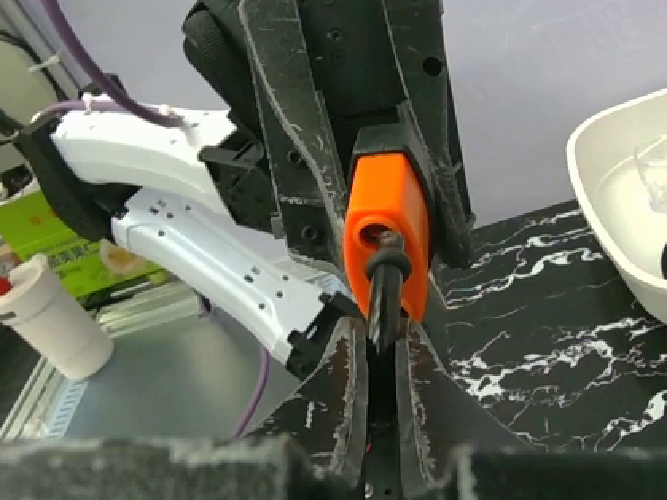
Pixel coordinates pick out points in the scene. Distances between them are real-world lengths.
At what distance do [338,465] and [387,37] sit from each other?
0.654 ft

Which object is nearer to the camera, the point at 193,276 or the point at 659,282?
the point at 659,282

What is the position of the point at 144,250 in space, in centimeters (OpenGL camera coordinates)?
(-16.4, -0.1, -56.0)

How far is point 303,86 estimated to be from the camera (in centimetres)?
21.8

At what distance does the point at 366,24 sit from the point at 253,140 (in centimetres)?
14.8

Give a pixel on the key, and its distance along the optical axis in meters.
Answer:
(384, 290), 0.141 meters

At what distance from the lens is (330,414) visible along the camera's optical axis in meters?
0.090

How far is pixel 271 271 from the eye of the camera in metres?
0.557

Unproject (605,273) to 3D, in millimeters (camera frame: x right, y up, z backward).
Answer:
(291, -25, -643)

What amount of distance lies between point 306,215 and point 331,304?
1.024ft

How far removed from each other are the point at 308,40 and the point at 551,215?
1.914 feet

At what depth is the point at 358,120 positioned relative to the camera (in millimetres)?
243

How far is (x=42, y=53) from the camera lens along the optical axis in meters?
0.717

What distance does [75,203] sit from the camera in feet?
1.776

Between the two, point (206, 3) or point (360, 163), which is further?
point (206, 3)

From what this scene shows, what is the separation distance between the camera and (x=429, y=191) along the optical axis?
7.19 inches

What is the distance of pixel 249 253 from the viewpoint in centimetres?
56.1
